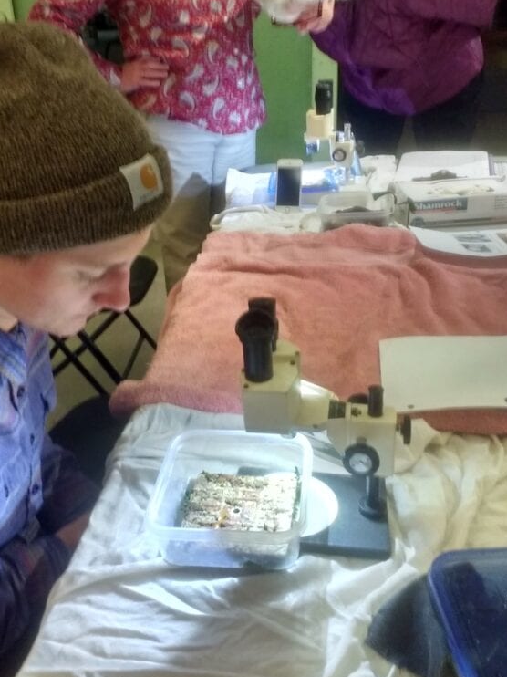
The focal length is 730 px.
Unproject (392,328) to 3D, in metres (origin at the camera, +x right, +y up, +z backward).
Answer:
(0.26, 0.02, -1.35)

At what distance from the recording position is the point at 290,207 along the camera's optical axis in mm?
1898

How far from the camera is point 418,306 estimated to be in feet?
4.64

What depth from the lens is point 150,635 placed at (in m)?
0.78

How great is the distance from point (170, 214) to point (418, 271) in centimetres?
99

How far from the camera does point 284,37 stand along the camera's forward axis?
2909mm

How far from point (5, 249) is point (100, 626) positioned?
410 mm

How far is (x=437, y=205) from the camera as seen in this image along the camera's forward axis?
1781 mm

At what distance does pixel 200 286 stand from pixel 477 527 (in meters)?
0.75

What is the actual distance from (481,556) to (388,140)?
6.53 feet

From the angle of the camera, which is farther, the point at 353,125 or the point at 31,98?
the point at 353,125

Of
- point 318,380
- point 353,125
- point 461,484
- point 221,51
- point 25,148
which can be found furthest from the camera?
point 353,125

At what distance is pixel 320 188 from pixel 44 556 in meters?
1.28

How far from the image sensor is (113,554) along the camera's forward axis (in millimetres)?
868

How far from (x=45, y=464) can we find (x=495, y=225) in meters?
1.21

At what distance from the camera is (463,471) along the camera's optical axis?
3.33 ft

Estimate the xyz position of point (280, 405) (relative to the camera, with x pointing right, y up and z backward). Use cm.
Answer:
(3, -7, -79)

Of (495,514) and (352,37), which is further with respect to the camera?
(352,37)

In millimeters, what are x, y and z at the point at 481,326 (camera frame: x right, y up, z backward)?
(416, 24, -1353)

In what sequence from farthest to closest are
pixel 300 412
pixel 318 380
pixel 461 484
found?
pixel 318 380 > pixel 461 484 > pixel 300 412

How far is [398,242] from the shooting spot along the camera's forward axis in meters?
1.65

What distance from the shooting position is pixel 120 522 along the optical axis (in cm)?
92

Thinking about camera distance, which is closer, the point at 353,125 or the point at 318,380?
the point at 318,380
